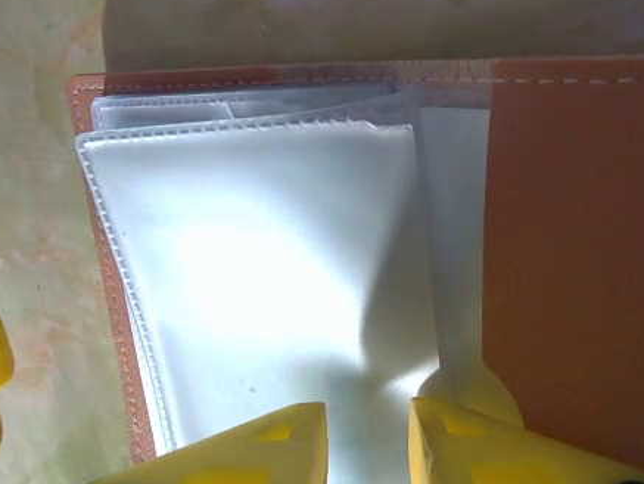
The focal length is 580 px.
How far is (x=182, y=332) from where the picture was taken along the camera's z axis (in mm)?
121

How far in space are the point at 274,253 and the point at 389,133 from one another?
0.102ft

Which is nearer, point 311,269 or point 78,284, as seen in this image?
point 311,269

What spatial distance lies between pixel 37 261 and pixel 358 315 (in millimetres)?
123

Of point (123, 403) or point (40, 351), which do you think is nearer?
point (123, 403)

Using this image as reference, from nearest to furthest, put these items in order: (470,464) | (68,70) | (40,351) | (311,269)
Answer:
(470,464)
(311,269)
(68,70)
(40,351)

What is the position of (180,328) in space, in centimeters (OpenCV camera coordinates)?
(-2.9, 1.8, 12.1)

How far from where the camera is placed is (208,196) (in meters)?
0.103

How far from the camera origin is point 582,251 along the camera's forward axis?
69 millimetres

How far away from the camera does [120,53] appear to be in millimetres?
127

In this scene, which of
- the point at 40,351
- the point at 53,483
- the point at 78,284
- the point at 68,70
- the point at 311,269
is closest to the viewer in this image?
the point at 311,269

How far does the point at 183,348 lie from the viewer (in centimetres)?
12.3

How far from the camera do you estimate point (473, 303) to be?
83 mm

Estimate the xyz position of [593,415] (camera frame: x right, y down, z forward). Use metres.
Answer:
(0.034, 0.022, 0.072)

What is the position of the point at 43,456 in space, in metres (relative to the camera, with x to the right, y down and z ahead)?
(-0.101, 0.077, 0.219)

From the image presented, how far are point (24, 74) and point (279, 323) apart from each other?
10.3 cm

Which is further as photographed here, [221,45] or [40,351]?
[40,351]

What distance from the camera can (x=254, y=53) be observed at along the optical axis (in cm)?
10.4

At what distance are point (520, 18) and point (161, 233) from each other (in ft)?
0.250

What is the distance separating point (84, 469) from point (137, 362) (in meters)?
0.078

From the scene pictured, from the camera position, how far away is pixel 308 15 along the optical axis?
0.095 meters

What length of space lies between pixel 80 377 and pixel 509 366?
5.71 inches

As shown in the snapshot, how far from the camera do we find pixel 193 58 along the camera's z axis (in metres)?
0.114
